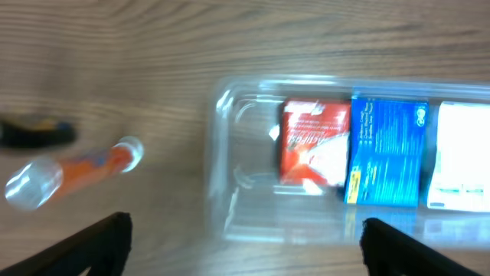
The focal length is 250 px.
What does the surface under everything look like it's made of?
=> It looks like wood, with a visible grain.
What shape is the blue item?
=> It is rectangular.
Still short of the red box @ x=313, y=146 after the jaws advance 60 mm straight ahead?
=> yep
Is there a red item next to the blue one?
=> Yes, there is.
Tell me the distance between the camera and the spot @ x=34, y=184. I need it in millimeters.
=> around 162 mm
Along the tool's pointing axis, how far past the tip is the container @ x=223, y=165 (millimeters)?
=> around 181 mm
